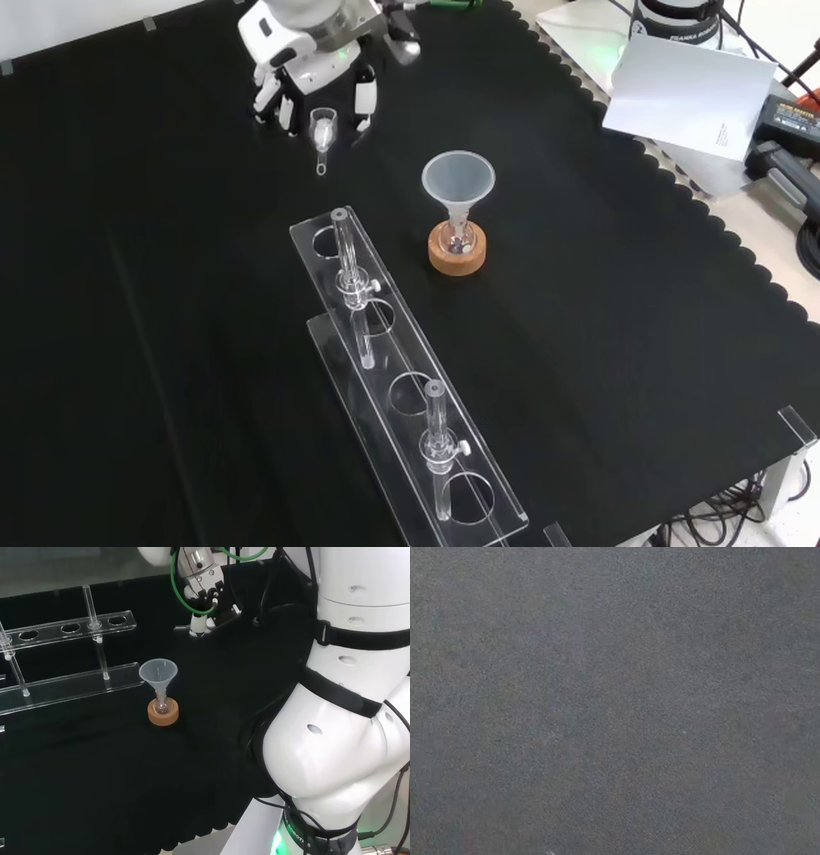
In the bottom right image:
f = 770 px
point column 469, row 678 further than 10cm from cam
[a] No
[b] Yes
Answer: b
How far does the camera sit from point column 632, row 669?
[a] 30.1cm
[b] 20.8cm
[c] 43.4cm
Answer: a
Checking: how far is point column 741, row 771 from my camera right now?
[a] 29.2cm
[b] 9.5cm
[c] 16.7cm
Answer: a
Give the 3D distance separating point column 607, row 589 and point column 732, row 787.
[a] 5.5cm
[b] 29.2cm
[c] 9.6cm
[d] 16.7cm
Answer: c
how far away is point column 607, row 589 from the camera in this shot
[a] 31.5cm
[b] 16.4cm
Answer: a
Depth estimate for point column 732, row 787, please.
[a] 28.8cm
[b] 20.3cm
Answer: a
